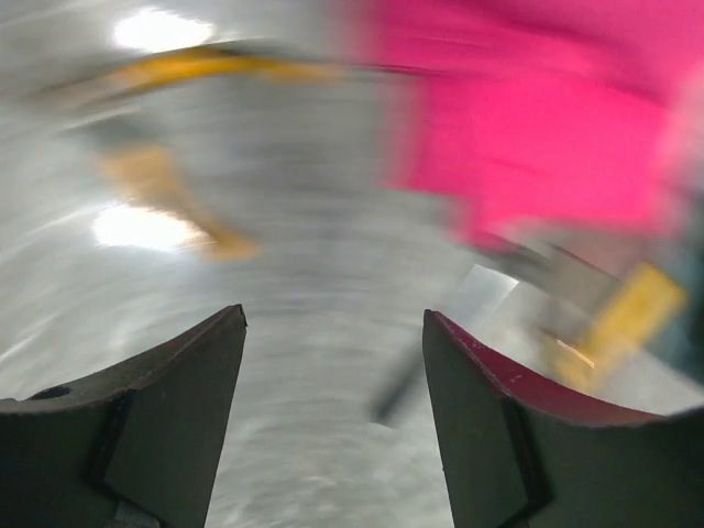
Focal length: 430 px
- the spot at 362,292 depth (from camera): 282 mm
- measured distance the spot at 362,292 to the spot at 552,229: 140 mm
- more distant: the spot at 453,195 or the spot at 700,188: The spot at 700,188
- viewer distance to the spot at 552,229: 297 mm
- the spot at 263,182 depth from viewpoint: 237 mm
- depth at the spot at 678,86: 241 mm
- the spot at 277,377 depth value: 294 mm
